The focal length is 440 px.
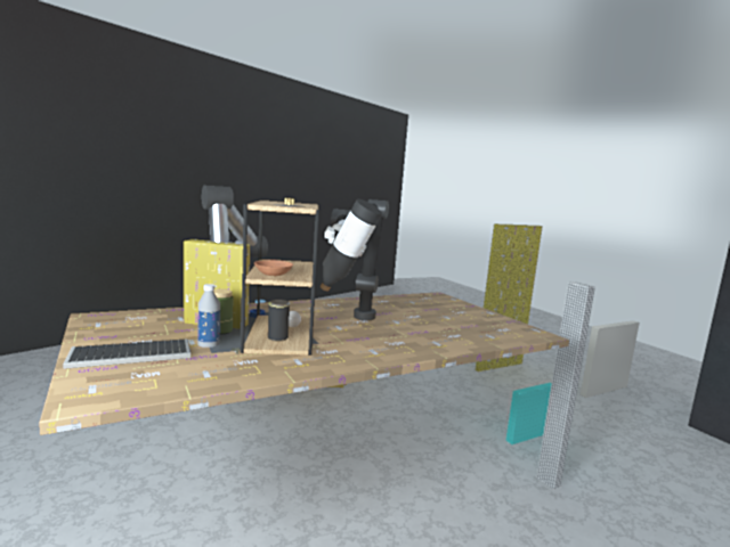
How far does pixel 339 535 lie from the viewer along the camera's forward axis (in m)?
1.80

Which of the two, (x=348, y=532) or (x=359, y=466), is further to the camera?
(x=359, y=466)

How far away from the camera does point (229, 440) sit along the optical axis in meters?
2.40

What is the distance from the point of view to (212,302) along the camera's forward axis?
1323 millimetres

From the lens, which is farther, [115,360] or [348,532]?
[348,532]

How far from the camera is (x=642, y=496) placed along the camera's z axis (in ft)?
7.17

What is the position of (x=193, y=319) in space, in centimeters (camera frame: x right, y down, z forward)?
(-59.8, 16.1, 153.8)

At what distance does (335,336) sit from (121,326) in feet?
2.33

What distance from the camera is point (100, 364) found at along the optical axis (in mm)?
1154

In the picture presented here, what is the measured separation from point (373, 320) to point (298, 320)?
0.34 meters

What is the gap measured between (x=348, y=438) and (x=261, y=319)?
1.21m

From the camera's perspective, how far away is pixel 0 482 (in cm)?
194.9

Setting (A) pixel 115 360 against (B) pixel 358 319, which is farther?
(B) pixel 358 319

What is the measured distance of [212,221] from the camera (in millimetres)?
1611

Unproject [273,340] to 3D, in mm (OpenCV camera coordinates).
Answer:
(-290, 210, 1392)

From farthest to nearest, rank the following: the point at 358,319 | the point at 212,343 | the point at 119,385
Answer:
the point at 358,319
the point at 212,343
the point at 119,385

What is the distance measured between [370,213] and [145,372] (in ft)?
2.43

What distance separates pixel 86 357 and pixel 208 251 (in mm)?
484

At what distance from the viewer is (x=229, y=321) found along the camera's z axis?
146.2 cm

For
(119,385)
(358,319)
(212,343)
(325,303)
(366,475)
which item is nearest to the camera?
(119,385)

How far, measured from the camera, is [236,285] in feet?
4.92

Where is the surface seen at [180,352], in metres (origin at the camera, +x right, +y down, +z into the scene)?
(-0.518, 0.223, 1.242)

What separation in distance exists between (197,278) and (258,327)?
0.870ft
